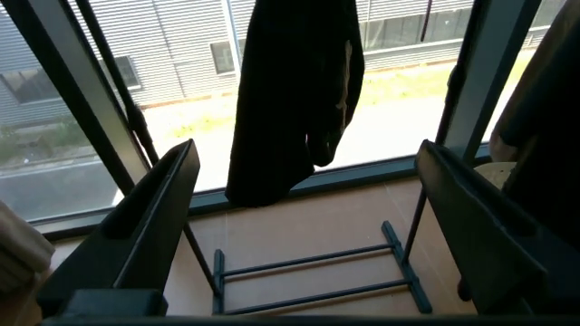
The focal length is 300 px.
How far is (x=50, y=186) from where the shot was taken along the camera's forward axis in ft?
4.362

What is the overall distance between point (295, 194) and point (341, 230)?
0.934 feet

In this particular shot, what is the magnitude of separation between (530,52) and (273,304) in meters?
1.430

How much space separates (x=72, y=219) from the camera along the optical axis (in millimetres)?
1443

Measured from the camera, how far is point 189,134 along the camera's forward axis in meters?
1.326

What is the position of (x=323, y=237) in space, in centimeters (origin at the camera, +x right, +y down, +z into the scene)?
(15.9, 31.8, 128.8)

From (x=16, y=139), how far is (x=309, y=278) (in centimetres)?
127.2

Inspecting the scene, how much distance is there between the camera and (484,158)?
1.534 metres

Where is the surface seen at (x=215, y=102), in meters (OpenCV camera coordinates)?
(-0.307, -0.264, 1.252)

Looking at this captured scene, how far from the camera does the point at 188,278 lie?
1223 mm

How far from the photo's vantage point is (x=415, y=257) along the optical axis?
1199mm

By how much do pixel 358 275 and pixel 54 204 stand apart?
143.9cm

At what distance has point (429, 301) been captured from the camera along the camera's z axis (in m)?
1.066

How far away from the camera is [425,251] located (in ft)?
3.983

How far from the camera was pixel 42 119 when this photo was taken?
1107mm

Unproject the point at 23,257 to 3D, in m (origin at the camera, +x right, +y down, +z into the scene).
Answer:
(-1.110, 0.390, 1.227)

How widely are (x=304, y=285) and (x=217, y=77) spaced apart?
891mm

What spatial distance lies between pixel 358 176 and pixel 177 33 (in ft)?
3.286
